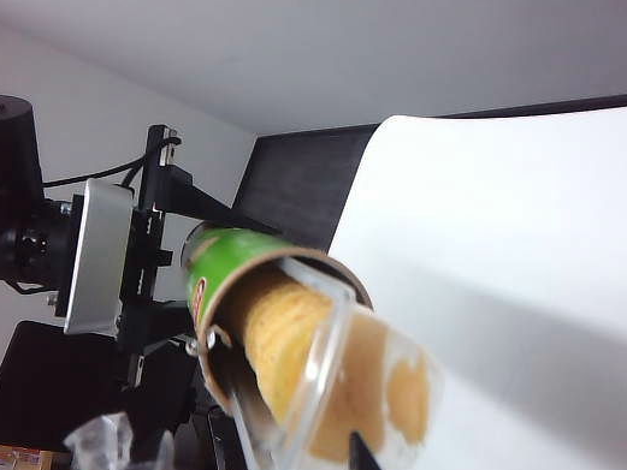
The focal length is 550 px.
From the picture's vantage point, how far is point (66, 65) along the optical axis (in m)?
2.58

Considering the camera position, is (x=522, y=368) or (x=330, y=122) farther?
(x=330, y=122)

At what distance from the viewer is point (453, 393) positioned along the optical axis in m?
0.41

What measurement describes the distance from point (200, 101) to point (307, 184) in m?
0.70

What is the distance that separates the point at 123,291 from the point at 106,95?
102.92 inches

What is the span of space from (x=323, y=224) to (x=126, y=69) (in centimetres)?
115.0

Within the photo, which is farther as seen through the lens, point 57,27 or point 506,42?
point 57,27

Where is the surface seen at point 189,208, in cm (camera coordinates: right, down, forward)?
(-7.8, -1.7, 34.2)

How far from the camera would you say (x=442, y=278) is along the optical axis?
1.542ft

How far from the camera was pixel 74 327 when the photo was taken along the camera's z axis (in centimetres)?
25.9

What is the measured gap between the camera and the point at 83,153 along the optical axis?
2.66m

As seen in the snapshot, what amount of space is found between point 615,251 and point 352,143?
1.93 meters

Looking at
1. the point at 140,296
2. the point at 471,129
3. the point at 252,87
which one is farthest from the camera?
the point at 252,87

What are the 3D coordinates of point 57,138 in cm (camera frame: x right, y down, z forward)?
(-122.2, -45.9, 260.2)

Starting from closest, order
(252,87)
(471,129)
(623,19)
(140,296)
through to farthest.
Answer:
(140,296)
(471,129)
(623,19)
(252,87)

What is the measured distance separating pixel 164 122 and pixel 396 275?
2536 millimetres

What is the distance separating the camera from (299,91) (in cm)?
196.5

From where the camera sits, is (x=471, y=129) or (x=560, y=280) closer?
(x=560, y=280)

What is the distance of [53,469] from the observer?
2.12 m

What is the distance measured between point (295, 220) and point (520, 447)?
2155mm

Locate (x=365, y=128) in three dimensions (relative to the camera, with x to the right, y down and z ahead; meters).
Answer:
(0.203, -0.421, 2.144)

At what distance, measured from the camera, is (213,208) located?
349mm

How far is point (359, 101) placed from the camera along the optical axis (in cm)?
184.2
